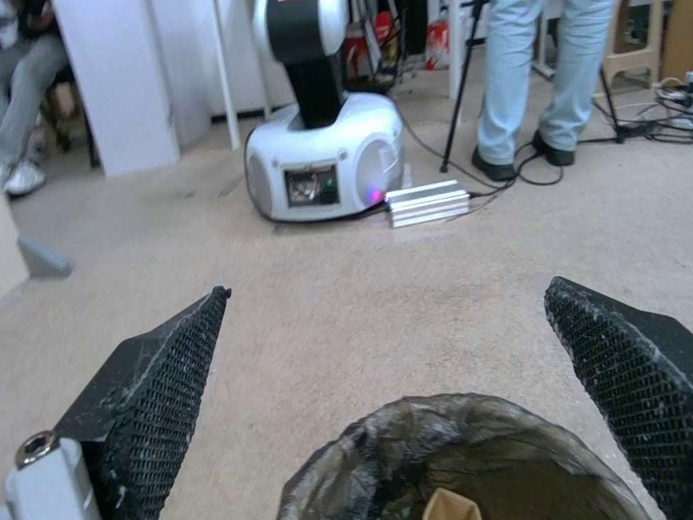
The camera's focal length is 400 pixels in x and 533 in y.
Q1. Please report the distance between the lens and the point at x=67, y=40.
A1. 70.1 inches.

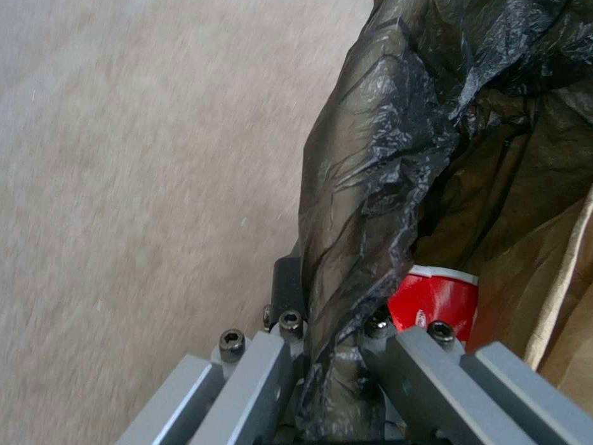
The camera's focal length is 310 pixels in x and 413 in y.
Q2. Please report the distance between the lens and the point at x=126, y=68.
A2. 18.0 inches.

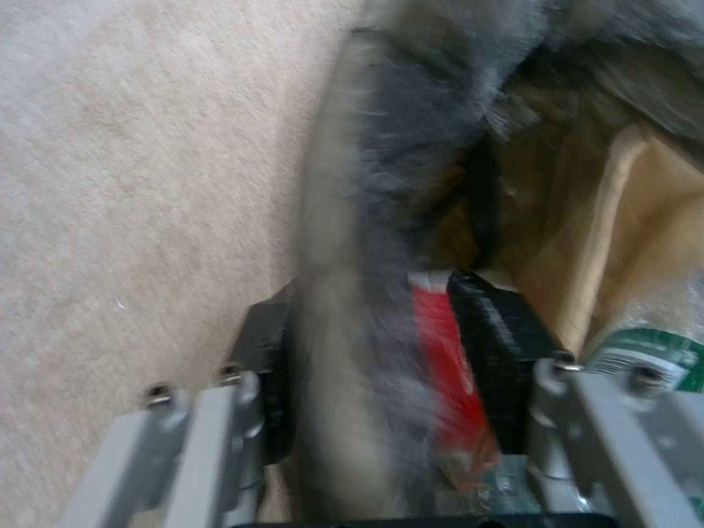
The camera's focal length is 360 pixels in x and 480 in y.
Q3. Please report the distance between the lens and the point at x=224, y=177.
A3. 14.5 inches.

